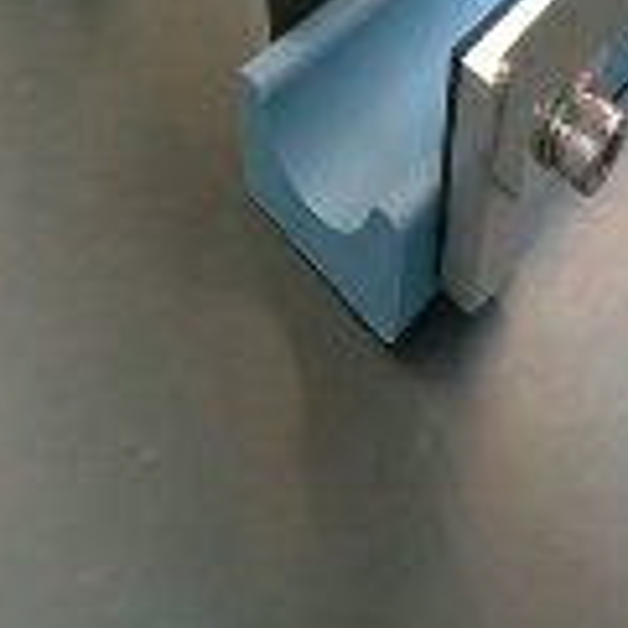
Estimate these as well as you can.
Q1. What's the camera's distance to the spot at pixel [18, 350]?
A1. 5.4 inches

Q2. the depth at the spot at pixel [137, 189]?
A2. 6.1 inches

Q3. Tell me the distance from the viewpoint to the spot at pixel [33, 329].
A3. 5.5 inches

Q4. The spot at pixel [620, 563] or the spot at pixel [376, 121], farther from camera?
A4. the spot at pixel [376, 121]

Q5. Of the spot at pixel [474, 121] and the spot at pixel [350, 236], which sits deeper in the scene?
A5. the spot at pixel [350, 236]

